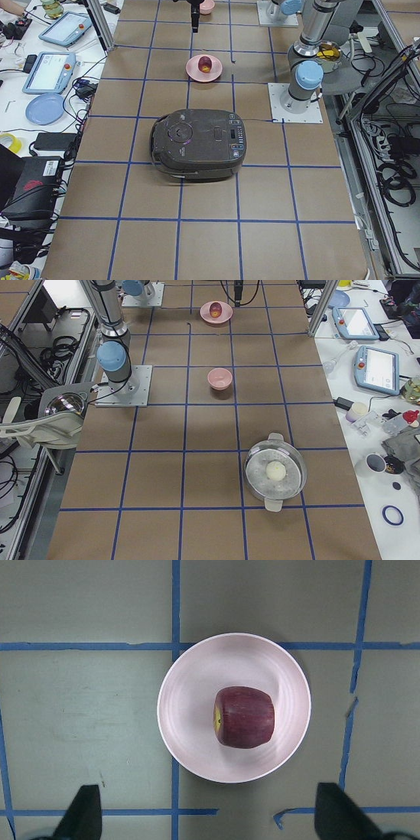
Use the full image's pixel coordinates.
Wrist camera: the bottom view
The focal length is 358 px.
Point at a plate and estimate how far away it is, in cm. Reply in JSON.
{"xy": [191, 737], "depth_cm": 48.8}
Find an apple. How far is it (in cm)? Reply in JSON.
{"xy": [243, 716], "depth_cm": 40.3}
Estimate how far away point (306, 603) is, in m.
0.45
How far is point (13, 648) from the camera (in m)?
0.46
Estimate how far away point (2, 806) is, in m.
0.51
